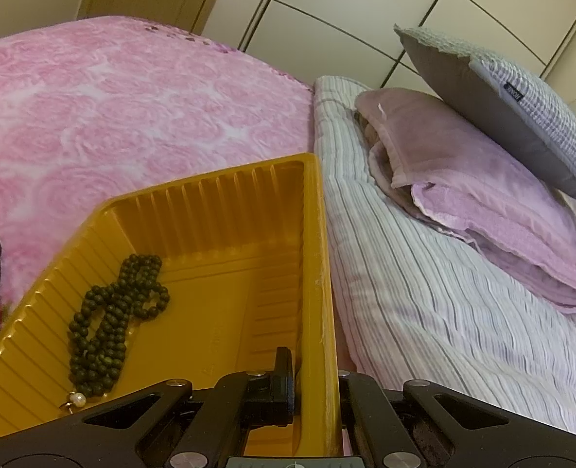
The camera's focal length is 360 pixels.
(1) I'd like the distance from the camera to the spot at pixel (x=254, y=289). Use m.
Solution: Its depth is about 0.260 meters.
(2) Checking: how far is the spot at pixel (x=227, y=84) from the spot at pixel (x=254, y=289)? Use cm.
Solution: My estimate is 76.7 centimeters.
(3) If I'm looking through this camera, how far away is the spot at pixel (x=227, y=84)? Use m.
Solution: It's roughly 0.881 meters from the lens.
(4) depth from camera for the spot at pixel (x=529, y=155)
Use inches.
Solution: 18.4 inches.
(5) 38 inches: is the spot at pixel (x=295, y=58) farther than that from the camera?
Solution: Yep
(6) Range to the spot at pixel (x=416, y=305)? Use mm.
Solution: Its depth is about 292 millimeters.
